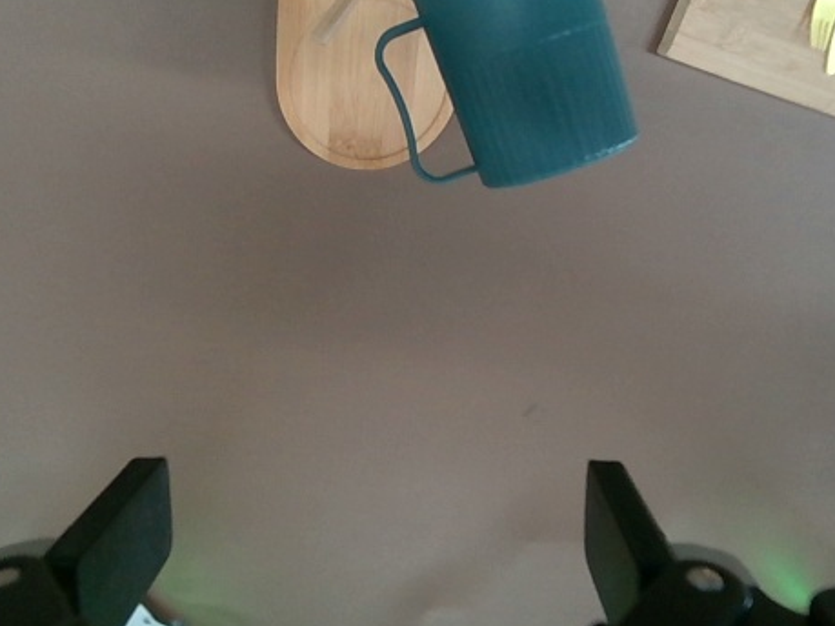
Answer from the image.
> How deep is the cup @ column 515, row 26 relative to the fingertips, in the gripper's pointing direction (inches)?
Approximately 5.1 in.
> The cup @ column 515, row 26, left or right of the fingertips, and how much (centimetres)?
Right: 4.7 cm.
